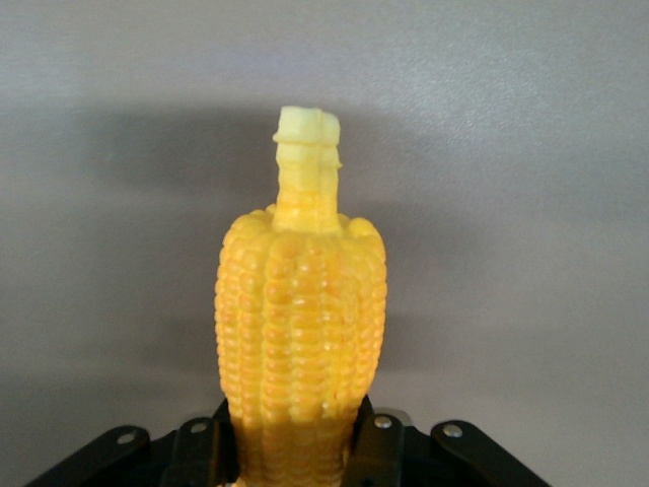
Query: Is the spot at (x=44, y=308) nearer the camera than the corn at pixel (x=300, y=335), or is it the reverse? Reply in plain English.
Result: That would be the corn at pixel (x=300, y=335).
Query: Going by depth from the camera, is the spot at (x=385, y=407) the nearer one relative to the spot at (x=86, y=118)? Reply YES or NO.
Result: NO
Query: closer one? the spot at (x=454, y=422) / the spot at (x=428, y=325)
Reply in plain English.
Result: The spot at (x=454, y=422) is nearer.
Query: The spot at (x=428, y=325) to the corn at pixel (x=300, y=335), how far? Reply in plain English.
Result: My estimate is 0.07m.
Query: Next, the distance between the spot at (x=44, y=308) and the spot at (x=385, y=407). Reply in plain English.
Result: approx 0.16m
